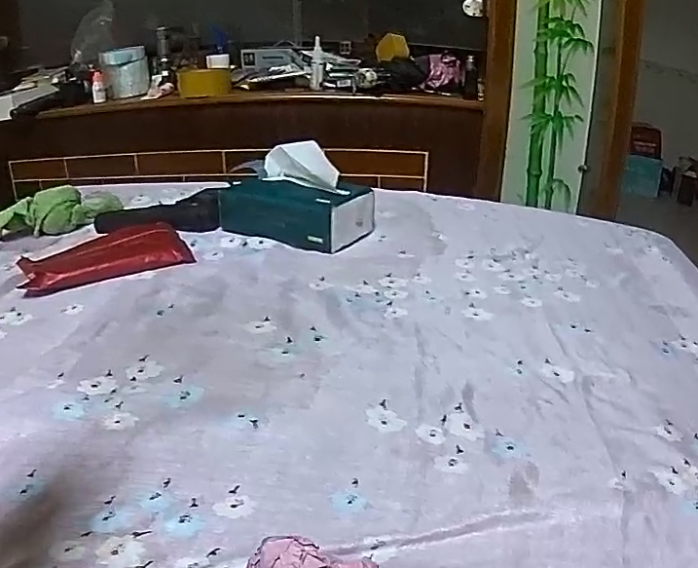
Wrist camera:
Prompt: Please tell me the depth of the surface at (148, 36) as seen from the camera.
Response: about 126.9 cm

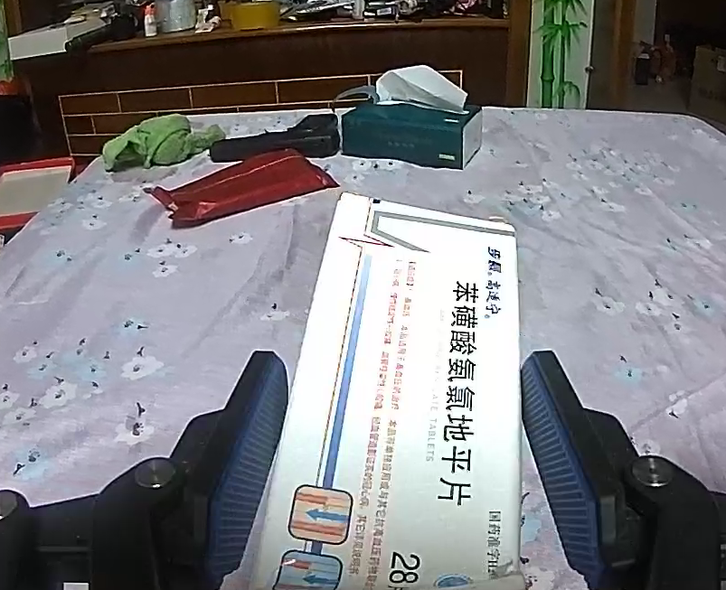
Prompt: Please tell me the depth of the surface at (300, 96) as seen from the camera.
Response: about 112.3 cm

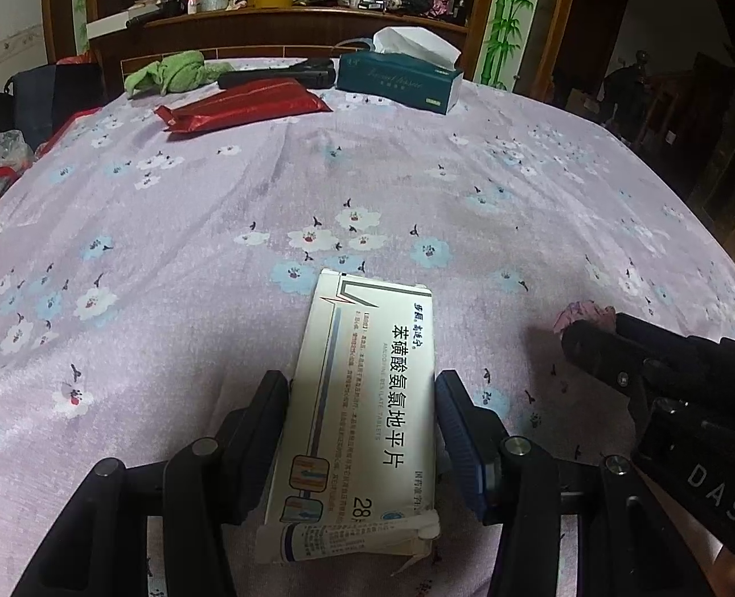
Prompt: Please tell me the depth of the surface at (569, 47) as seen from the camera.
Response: about 306.3 cm

